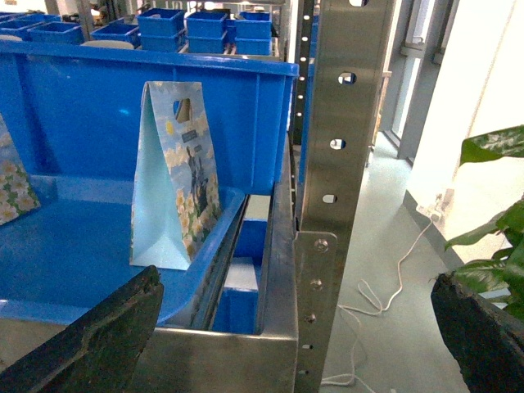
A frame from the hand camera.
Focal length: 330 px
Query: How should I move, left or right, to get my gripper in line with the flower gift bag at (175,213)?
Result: left
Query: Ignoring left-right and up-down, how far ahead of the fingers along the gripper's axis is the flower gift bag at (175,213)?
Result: approximately 147 millimetres
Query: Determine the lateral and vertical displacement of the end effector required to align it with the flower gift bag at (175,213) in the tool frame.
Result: left: 86 millimetres / down: 68 millimetres
